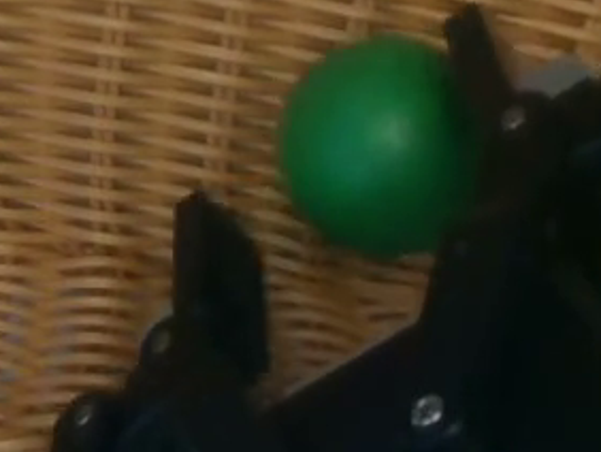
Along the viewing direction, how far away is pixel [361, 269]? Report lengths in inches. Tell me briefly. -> The camera is 12.1 in from pixel [361, 269].
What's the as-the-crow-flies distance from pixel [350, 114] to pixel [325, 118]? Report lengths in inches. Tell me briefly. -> It comes to 0.2 in.
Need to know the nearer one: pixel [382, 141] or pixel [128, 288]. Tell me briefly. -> It looks like pixel [382, 141] is nearer.
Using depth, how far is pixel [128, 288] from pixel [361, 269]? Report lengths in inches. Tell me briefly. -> I get 2.2 in.
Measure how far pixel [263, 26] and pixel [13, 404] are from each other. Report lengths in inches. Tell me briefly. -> Roughly 3.8 in.
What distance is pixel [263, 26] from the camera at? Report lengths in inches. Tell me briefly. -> About 11.1 in.
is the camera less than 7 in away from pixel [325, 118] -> No
